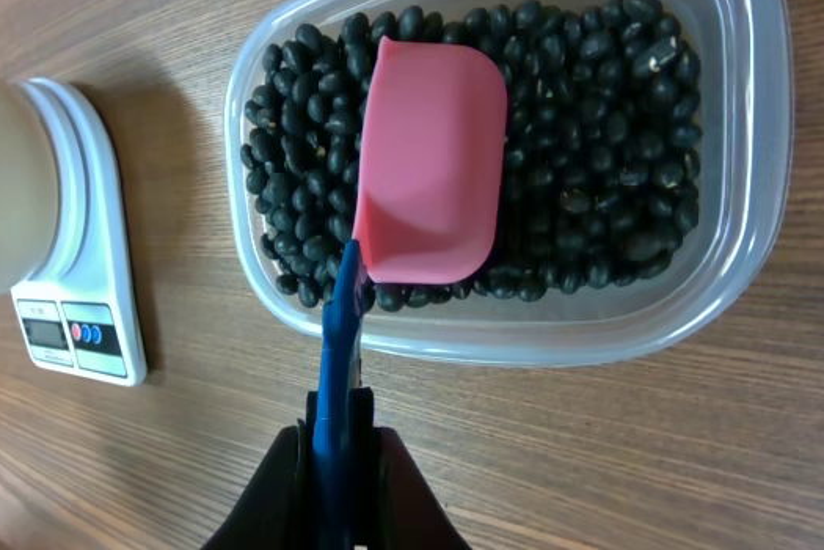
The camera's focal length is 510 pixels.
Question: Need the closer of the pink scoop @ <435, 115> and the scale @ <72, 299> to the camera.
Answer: Depth-wise, of the pink scoop @ <435, 115> and the scale @ <72, 299>, the nearer is the pink scoop.

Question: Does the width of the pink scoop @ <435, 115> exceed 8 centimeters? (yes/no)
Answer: No.

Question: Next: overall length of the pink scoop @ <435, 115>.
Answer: At its longest, the pink scoop @ <435, 115> measures roughly 2.6 inches.

